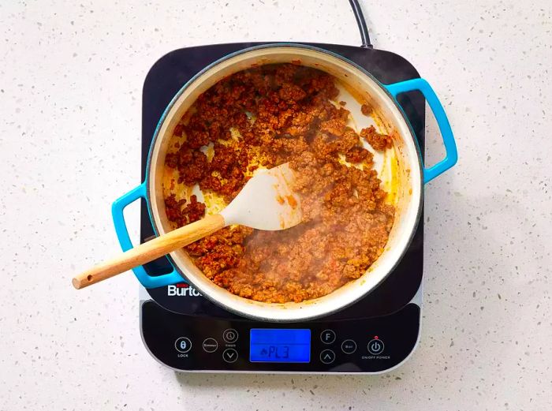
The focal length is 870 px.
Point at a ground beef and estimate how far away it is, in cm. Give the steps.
Location: (321, 182)
Edge pixels: (243, 71), (323, 293)
Apparent size = sqrt((323 - 243)**2 + (293 - 71)**2) = 236 px
Actual size ~ 26.0 cm
Distance from the camera = focal length * actual size / apparent size = 870 * 26.0 / 236 = 95.8 cm
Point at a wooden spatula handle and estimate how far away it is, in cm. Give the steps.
Location: (150, 250)
Edge pixels: (72, 283), (222, 218)
Apparent size = sqrt((222 - 72)**2 + (283 - 218)**2) = 163 px
Actual size ~ 15.5 cm
Distance from the camera = focal length * actual size / apparent size = 870 * 15.5 / 163 = 82.7 cm
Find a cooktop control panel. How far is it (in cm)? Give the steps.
Location: (281, 343)
Edge pixels: (143, 338), (413, 343)
Apparent size = sqrt((413 - 143)**2 + (343 - 338)**2) = 270 px
Actual size ~ 30.0 cm
Distance from the camera = focal length * actual size / apparent size = 870 * 30.0 / 270 = 96.7 cm
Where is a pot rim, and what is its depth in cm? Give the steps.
Location: (361, 71)
Edge pixels: (191, 78), (382, 282)
Apparent size = sqrt((382 - 191)**2 + (282 - 78)**2) = 279 px
Actual size ~ 27.9 cm
Distance from the camera = focal length * actual size / apparent size = 870 * 27.9 / 279 = 87.0 cm
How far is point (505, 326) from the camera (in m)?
1.015
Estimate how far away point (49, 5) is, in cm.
100.2
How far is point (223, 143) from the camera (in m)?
0.968
